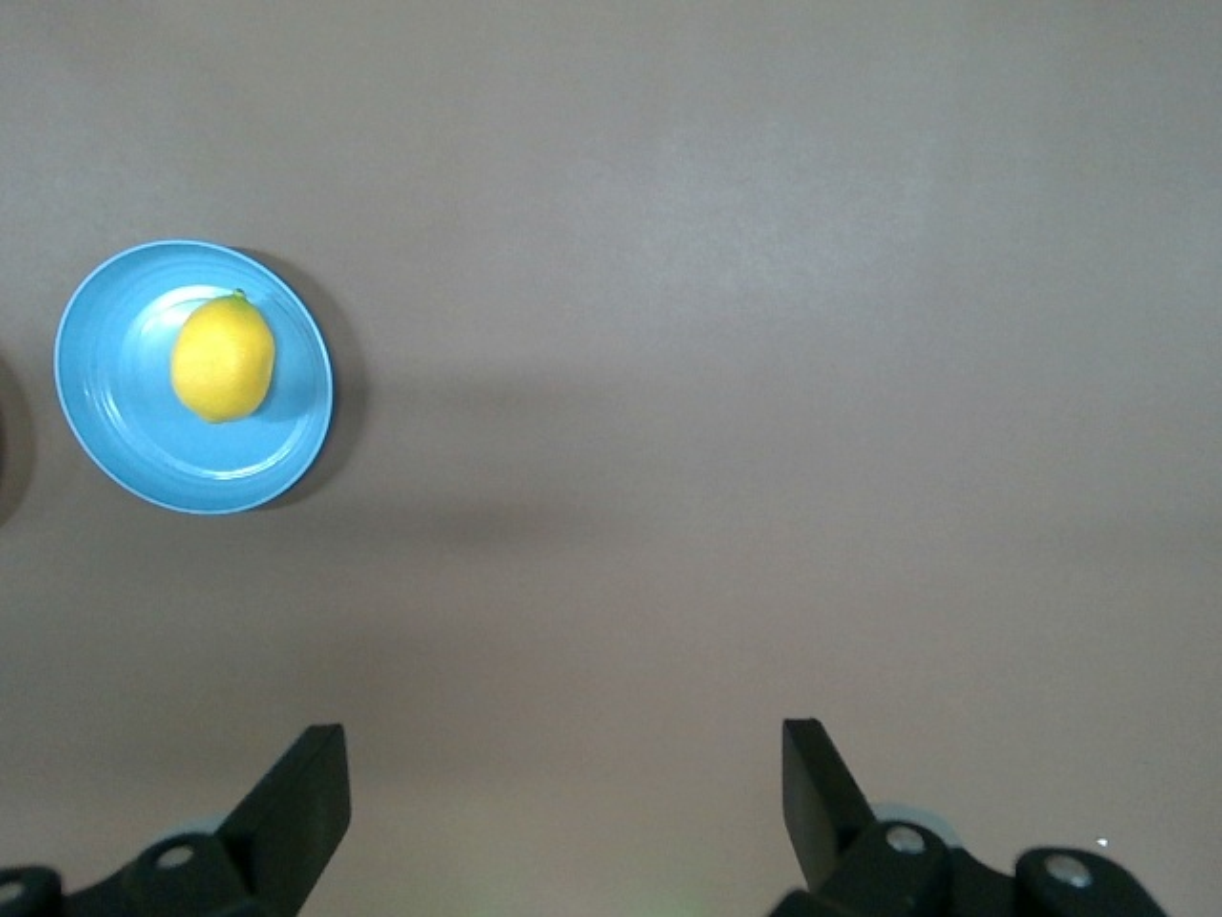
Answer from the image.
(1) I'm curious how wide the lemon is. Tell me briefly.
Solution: Measured across, the lemon comes to 7.6 cm.
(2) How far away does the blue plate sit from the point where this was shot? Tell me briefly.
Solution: Looking through the camera, the blue plate is about 54.0 cm away.
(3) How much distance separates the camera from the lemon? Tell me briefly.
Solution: The lemon sits 48.7 cm from the camera.
